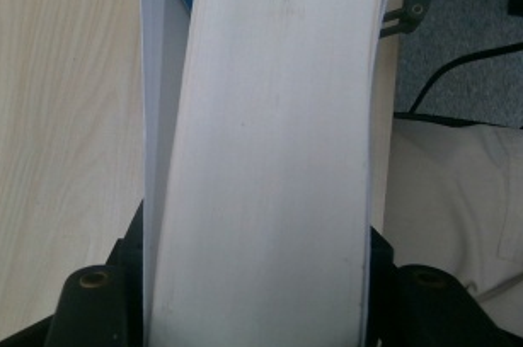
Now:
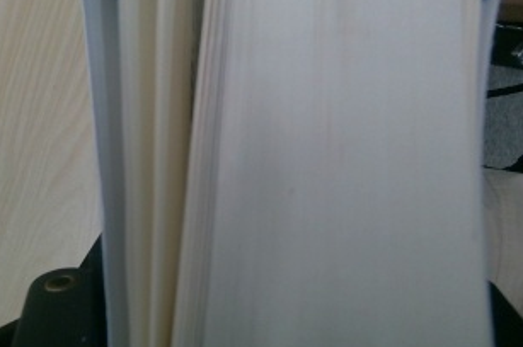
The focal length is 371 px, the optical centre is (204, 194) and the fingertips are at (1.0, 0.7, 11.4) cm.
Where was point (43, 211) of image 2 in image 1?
[70, 177]
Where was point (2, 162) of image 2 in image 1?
[30, 132]
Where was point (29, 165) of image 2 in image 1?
[55, 135]
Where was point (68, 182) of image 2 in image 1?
[92, 150]
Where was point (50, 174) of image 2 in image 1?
[74, 142]
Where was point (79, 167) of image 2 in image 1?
[101, 135]
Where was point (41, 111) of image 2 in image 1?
[63, 83]
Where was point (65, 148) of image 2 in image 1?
[87, 118]
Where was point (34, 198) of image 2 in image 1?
[62, 165]
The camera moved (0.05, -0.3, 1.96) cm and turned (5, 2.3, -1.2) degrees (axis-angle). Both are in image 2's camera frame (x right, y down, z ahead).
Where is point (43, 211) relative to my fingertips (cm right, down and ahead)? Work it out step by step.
Same point in image 1: (70, 177)
Lens distortion: small, but there's too little parallax to triangulate reliably
Estimated depth ≈ 28.5 cm
Right of the camera = (x - centre x) * depth / focal length = (43 - 204) * 28.5 / 371 = -12.4 cm
Down from the camera = (y - centre y) * depth / focal length = (211 - 194) * 28.5 / 371 = 1.3 cm
Offset = (right, down, depth) - fingertips = (-12.4, 1.3, 28.5) - (1.0, 0.7, 11.4) = (-13.4, 0.6, 17.1) cm
Between the fingers? no
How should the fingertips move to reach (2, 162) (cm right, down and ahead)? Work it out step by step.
Same point in image 1: (30, 132)
Lens distortion: small
Corrected for the turn = (30, 132) rotated by (-5, -2.3, 1.2) degrees = (15, 160)
Parallax in x = 15 - 2 = 13 px
Pixels from centre = 15 - 204 = -189 px
Depth = (focal length * move right - pixels from centre * move ahead) / parallax = (371 * 0.05 - (-189) * 1.96) / 13 = (18.55 - (-370.44)) / 13 = 388.99 / 13 = 29.9 cm
Right of the camera = (x - centre x) * depth / focal length = (2 - 204) * 29.9 / 371 = -16.3 cm
Down from the camera = (y - centre y) * depth / focal length = (162 - 194) * 29.9 / 371 = -2.6 cm
Offset = (right, down, depth) - fingertips = (-16.3, -2.6, 29.9) - (1.0, 0.7, 11.4) = (-17.3, -3.3, 18.5) cm
Between the fingers? no
